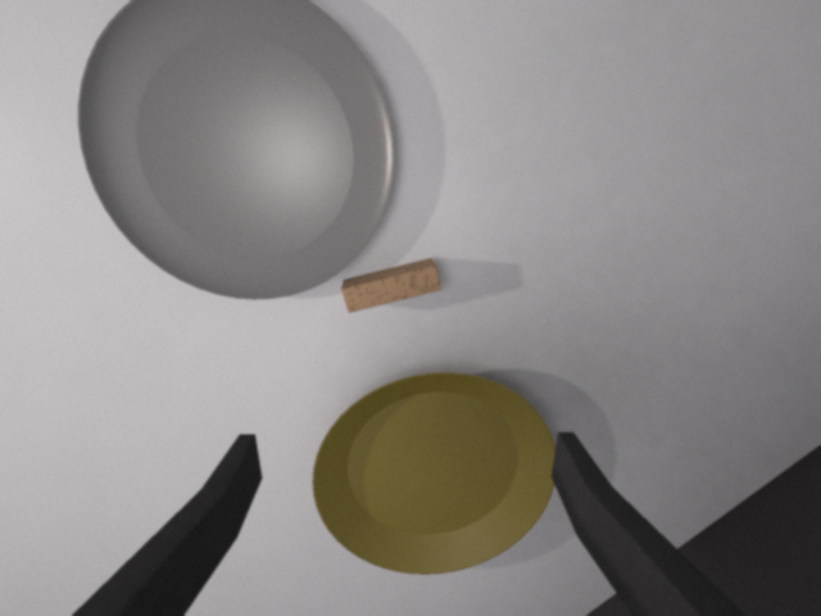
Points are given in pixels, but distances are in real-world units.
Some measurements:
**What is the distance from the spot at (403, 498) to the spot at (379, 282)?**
Approximately 8.3 in.

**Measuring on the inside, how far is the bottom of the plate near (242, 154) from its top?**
Approximately 0.5 in.

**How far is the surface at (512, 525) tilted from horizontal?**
Approximately 36°.

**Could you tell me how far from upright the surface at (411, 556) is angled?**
Approximately 55°.

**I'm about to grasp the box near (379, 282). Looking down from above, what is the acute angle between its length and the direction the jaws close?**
Approximately 13°.

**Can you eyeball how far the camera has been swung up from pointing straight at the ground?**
Approximately 19°.

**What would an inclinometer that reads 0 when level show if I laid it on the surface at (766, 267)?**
Approximately 0°.

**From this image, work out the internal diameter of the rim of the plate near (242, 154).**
Approximately 7.7 in.

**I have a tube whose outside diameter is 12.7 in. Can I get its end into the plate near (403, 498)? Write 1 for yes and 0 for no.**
0

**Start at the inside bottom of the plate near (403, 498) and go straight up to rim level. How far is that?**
Approximately 0.7 in.

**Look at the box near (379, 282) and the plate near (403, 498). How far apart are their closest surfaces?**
Approximately 2.4 in.

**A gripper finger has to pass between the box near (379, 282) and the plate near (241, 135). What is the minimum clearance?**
Approximately 0.3 in.

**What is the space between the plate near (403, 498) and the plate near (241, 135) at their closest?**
Approximately 3.5 in.

